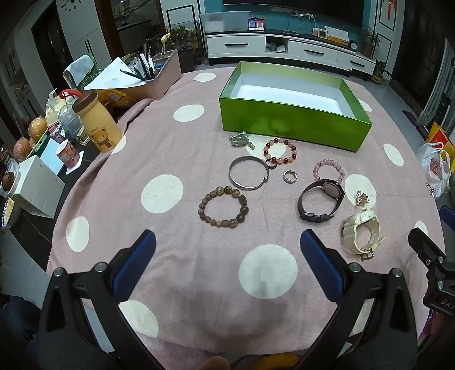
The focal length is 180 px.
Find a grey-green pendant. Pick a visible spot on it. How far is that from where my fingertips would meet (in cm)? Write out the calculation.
Where the fingertips would meet: at (227, 226), depth ≈ 13.1 cm
Grey-green pendant: at (240, 139), depth ≈ 29.5 cm
Ahead = object depth - fingertip depth = 29.5 - 13.1 = 16.4 cm
Right of the fingertips ≈ 2.3 cm
Down from the fingertips ≈ -10.6 cm
Distance = √(ahead² + right² + down²) = √(16.4² + 2.3² + (-10.6)²) = 19.7 cm
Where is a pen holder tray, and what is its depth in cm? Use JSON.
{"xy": [153, 74], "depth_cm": 39.4}
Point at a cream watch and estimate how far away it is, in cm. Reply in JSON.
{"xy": [362, 235], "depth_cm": 19.2}
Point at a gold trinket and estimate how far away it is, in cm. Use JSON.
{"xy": [362, 198], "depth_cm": 21.3}
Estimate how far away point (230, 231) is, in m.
0.219
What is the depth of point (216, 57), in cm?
152.5
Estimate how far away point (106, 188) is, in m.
0.267
